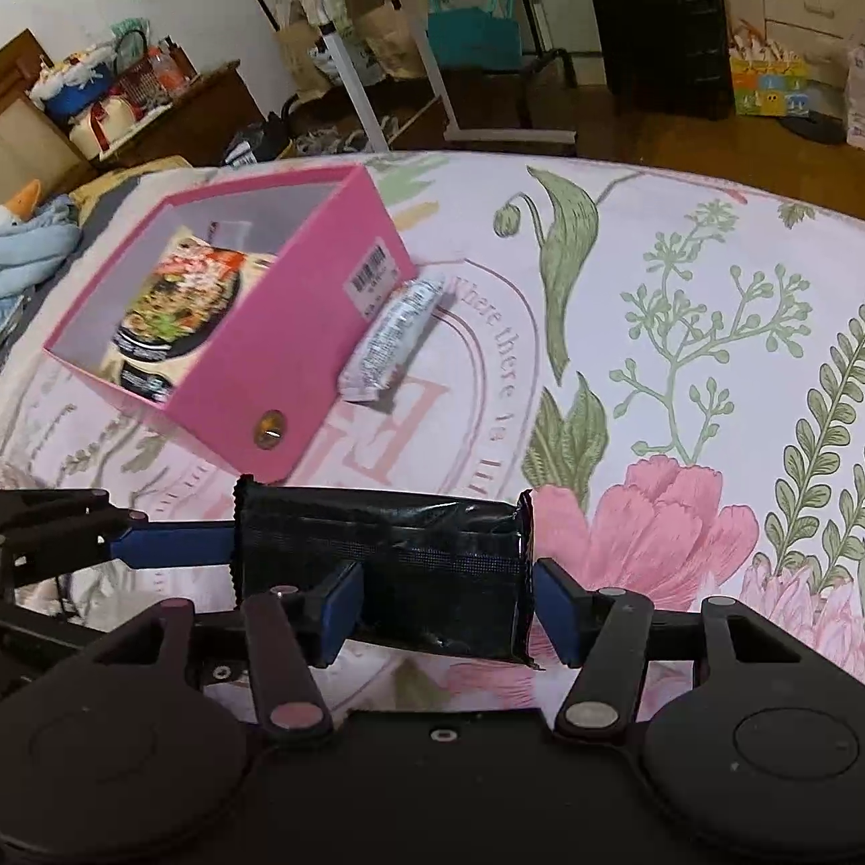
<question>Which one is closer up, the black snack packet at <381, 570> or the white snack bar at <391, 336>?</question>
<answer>the black snack packet</answer>
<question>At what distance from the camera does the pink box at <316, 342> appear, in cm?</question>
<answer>~30.5 cm</answer>
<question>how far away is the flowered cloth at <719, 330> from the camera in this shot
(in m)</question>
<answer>~0.270 m</answer>
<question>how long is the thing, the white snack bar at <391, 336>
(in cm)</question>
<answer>~10.5 cm</answer>
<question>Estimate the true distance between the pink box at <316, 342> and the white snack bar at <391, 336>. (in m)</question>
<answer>~0.049 m</answer>
